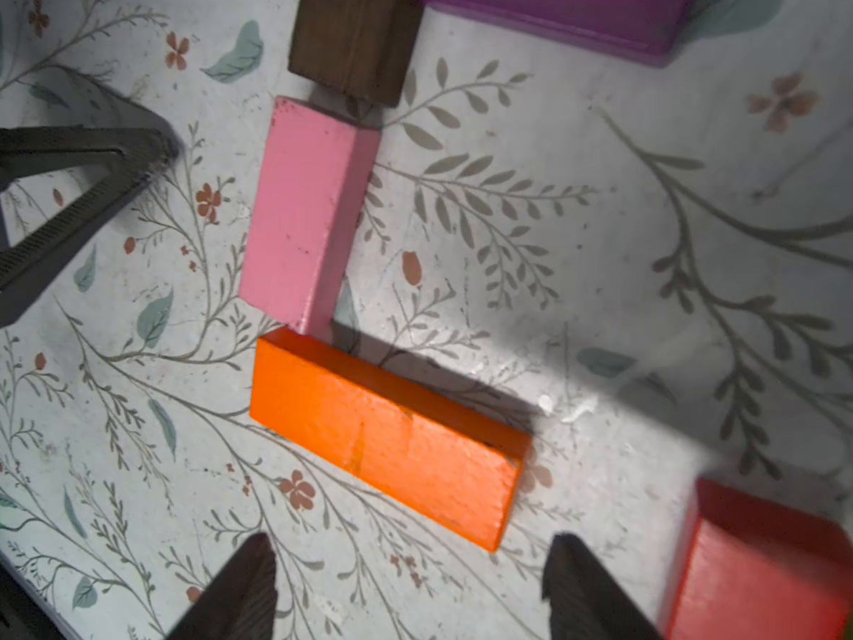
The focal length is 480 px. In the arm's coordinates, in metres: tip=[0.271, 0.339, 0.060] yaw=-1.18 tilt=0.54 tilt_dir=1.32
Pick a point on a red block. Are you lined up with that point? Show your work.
Red block: at (765, 567)
Going straight down, the gripper lands at: (480, 471)
Offset right in the image: about 0.063 m
Offset up in the image: about -0.004 m
Image right, in the arm's axes = (cos(yaw), sin(yaw)) = (cos(-1.18), sin(-1.18)) = (0.381, -0.925)
Image up, in the arm's axes = (-sin(yaw), cos(yaw)) = (0.925, 0.381)
Move = offset right * image right + offset up * image up = 0.063 * (0.381, -0.925) + (-0.004) * (0.925, 0.381) = (0.020, -0.060) m
New position = tip + move = (0.271, 0.339) + (0.020, -0.060) = (0.291, 0.279) m
Length of the move = sqrt(0.020^2 + (-0.060)^2) = 0.063 m
Lined up (within 0.02 m)? 0.063 >= 0.02, so no
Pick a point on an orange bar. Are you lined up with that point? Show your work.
Orange bar: at (421, 447)
Going straight down, the gripper lands at: (480, 471)
Offset right in the image: about -0.017 m
Offset up in the image: about 0.003 m
Image right, in the arm's axes = (cos(yaw), sin(yaw)) = (cos(-1.18), sin(-1.18)) = (0.381, -0.925)
Image up, in the arm's axes = (-sin(yaw), cos(yaw)) = (0.925, 0.381)
Move = offset right * image right + offset up * image up = -0.017 * (0.381, -0.925) + 0.003 * (0.925, 0.381) = (-0.004, 0.017) m
New position = tip + move = (0.271, 0.339) + (-0.004, 0.017) = (0.267, 0.356) m
Length of the move = sqrt((-0.004)^2 + 0.017^2) = 0.017 m
Lined up (within 0.02 m)? 0.017 < 0.02, so yes
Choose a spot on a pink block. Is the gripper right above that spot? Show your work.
Pink block: at (321, 152)
Going straight down, the gripper lands at: (480, 471)
Offset right in the image: about -0.046 m
Offset up in the image: about 0.078 m
Image right, in the arm's axes = (cos(yaw), sin(yaw)) = (cos(-1.18), sin(-1.18)) = (0.381, -0.925)
Image up, in the arm's axes = (-sin(yaw), cos(yaw)) = (0.925, 0.381)
Move = offset right * image right + offset up * image up = -0.046 * (0.381, -0.925) + 0.078 * (0.925, 0.381) = (0.055, 0.072) m
New position = tip + move = (0.271, 0.339) + (0.055, 0.072) = (0.326, 0.411) m
Length of the move = sqrt(0.055^2 + 0.072^2) = 0.091 m
Lined up (within 0.02 m)? 0.091 >= 0.02, so no
